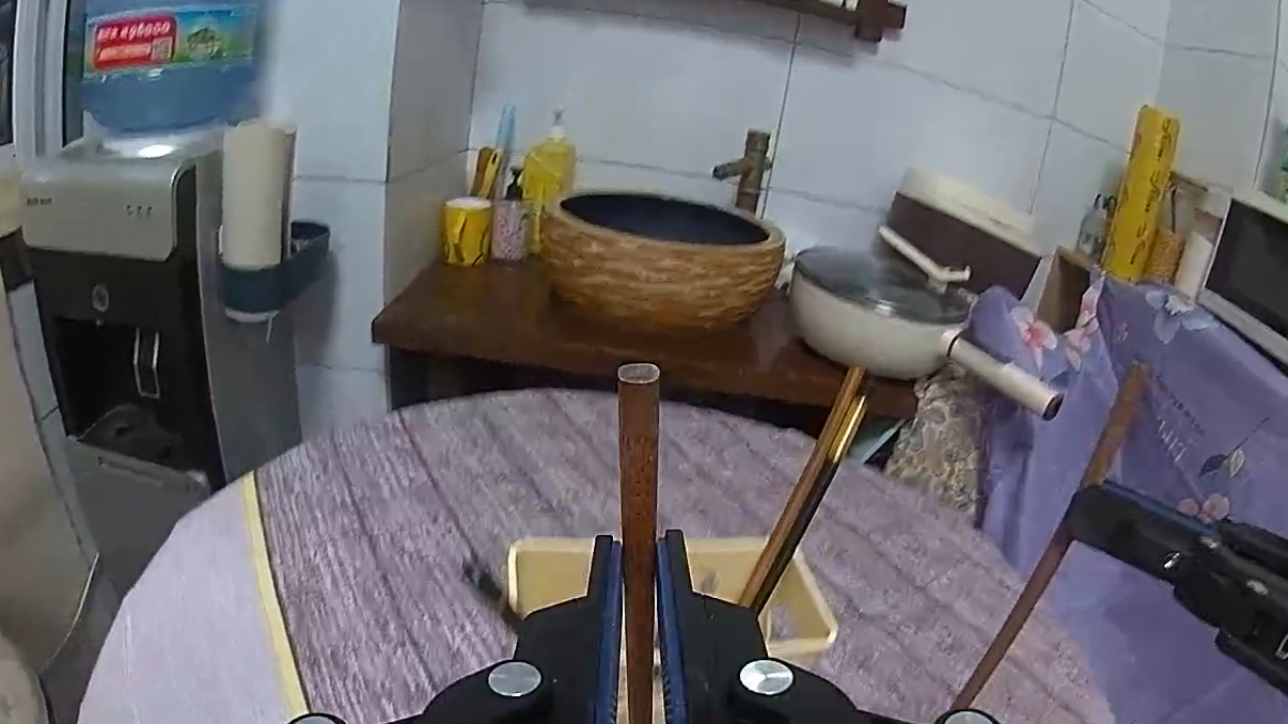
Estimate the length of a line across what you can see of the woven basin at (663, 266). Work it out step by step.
Physical size ≈ 34.3 cm
Edges: (541, 241), (773, 286)
Apparent size = sqrt((773 - 541)^2 + (286 - 241)^2) = 236 px
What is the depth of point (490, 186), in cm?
115.1
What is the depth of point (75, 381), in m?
0.683
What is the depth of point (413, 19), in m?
0.783
